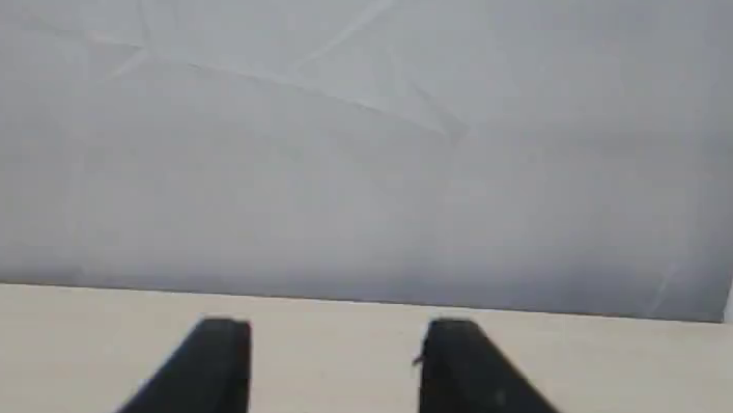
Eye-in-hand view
The image puts the spot at pixel (305, 288) at a depth of 736 mm.
A string stretched from the spot at pixel (305, 288) to the spot at pixel (275, 88) would measure 166 mm.
From the viewpoint of this photo, the spot at pixel (281, 54) is 662 mm away.
Seen from the camera, the spot at pixel (492, 58) lies at a depth of 662 mm.
